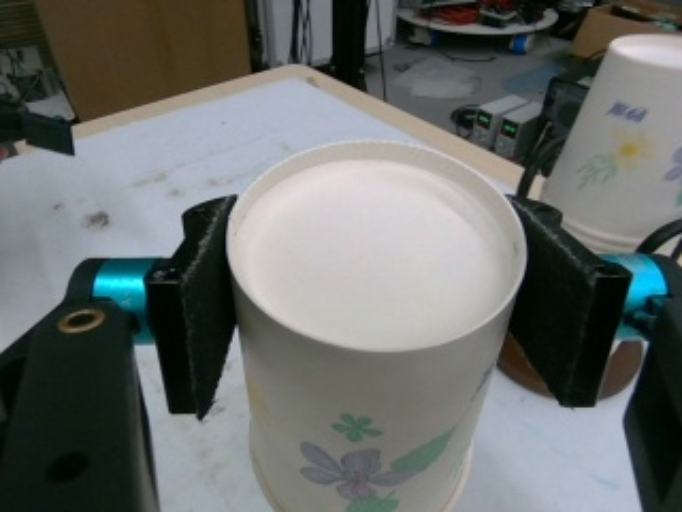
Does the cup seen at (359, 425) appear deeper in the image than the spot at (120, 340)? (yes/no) Yes
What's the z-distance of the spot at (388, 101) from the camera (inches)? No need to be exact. ~86 in
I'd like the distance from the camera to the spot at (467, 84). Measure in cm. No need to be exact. ~233 cm
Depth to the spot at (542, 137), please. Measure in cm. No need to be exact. ~152 cm
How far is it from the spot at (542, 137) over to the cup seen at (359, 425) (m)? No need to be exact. ~1.63 m
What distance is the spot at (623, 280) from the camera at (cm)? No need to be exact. ~7 cm
